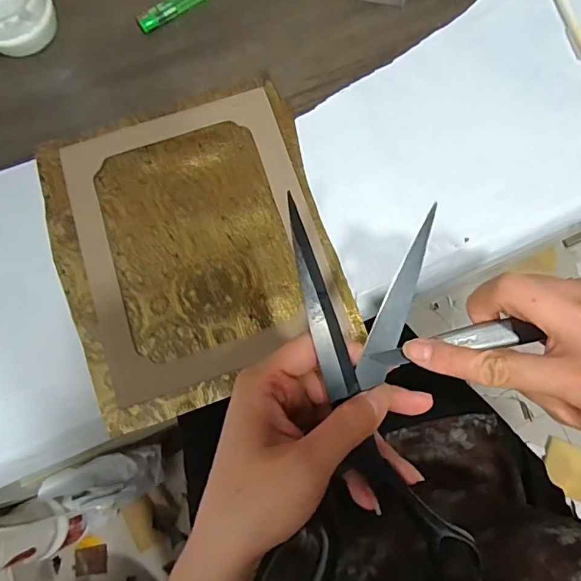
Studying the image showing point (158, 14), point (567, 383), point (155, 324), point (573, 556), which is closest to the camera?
point (567, 383)

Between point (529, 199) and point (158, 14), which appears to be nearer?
point (529, 199)

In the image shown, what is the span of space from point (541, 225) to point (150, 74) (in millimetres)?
402

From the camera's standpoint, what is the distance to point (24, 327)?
0.433 metres

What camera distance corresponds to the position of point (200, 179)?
45.3cm

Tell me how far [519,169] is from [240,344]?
29.7 cm

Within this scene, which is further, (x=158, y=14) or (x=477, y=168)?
(x=158, y=14)

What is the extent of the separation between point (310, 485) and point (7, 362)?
322mm

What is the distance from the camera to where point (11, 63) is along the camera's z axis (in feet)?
1.629

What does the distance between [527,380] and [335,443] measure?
0.315 feet

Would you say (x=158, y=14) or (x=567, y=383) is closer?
(x=567, y=383)

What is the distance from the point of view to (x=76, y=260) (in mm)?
443

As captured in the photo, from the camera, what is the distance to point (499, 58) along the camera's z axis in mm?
453

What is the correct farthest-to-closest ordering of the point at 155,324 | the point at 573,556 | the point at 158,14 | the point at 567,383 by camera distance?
the point at 158,14 > the point at 155,324 > the point at 573,556 > the point at 567,383

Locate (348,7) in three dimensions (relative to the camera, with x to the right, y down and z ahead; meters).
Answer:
(0.059, -0.288, 0.484)

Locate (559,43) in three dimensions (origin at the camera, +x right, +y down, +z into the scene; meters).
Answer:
(0.264, -0.243, 0.453)

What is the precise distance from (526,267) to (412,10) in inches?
31.18

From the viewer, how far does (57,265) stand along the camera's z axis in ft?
1.457

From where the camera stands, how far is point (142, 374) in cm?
41.4

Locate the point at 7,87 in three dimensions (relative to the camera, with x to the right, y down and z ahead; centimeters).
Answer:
(-27.4, -19.8, 49.2)

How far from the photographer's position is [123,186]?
457 mm

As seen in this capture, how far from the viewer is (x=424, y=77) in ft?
1.507

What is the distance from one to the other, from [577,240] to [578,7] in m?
0.784
